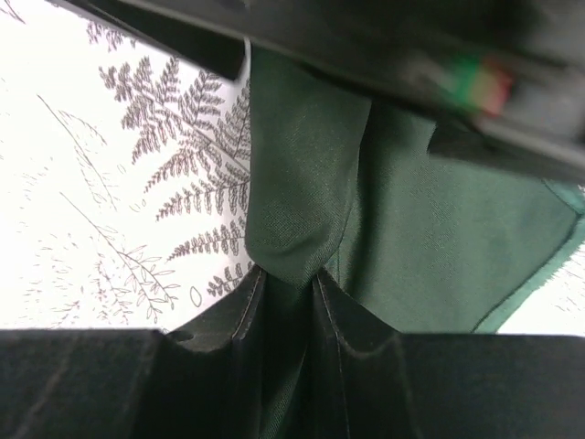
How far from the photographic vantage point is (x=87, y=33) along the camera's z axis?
0.14 metres

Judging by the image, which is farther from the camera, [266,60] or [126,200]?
[126,200]

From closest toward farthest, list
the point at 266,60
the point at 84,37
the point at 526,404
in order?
the point at 526,404
the point at 266,60
the point at 84,37

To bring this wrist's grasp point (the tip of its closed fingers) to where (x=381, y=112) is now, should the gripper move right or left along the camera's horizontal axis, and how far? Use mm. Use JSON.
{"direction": "right", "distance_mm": 37}

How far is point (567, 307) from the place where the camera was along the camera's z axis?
0.520 feet

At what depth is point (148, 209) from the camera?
0.15 meters

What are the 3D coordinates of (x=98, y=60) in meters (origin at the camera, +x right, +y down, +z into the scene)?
(-0.079, -0.066, 0.145)

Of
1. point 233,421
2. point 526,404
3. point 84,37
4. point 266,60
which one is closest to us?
point 526,404

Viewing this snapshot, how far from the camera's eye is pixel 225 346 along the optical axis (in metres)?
0.06

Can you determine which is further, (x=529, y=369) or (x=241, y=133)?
(x=241, y=133)

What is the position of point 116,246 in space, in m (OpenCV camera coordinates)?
(-0.076, 0.010, 0.155)

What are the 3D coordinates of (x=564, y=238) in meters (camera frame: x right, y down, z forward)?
(0.117, 0.006, 0.153)

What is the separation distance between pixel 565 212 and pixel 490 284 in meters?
0.04

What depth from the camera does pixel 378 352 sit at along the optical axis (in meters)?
0.04

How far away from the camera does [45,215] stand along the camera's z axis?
6.03 inches

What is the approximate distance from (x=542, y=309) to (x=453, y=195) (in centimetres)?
6.7

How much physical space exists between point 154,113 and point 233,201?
49 mm

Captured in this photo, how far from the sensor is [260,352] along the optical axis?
101mm

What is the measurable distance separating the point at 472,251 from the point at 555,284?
0.04m

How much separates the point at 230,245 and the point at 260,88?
66 mm

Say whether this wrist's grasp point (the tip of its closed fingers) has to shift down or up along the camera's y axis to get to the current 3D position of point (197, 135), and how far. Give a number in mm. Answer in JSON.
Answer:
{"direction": "up", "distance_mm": 55}

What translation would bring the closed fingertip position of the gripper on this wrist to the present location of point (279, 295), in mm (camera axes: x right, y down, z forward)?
(-4, 7, -17)

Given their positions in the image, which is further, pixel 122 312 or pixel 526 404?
pixel 122 312

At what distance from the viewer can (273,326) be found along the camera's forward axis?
0.439 feet

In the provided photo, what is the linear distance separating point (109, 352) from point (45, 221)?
151mm

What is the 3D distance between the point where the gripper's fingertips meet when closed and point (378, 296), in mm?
41

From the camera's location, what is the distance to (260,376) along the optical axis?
106mm
